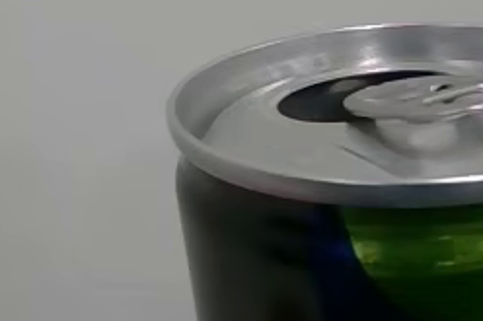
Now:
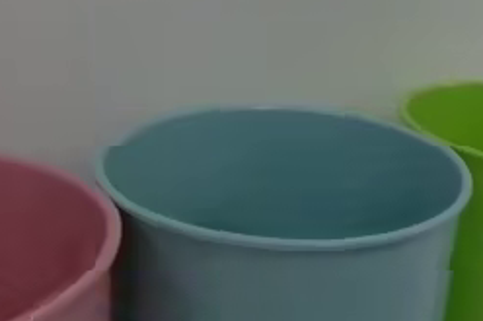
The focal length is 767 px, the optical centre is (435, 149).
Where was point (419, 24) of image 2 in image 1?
out of view
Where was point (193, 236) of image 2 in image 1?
out of view
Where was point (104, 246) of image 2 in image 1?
out of view
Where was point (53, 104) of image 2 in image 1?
out of view
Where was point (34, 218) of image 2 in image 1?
out of view
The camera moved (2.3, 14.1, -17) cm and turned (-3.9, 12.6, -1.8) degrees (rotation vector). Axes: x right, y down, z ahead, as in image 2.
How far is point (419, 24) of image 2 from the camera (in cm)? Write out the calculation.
In image 1: out of view, so can't triangulate
Depth ≈ 48.9 cm
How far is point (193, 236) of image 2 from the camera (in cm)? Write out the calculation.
In image 1: out of view, so can't triangulate
Depth ≈ 27.7 cm
